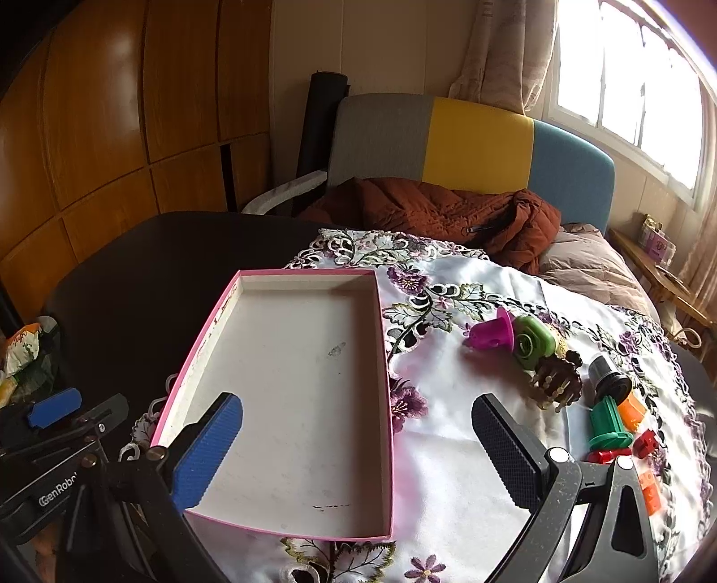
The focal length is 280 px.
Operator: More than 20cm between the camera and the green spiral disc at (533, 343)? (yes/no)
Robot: Yes
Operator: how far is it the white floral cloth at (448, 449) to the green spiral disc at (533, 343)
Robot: 15.4cm
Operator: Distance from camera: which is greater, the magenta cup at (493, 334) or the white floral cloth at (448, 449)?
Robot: The magenta cup
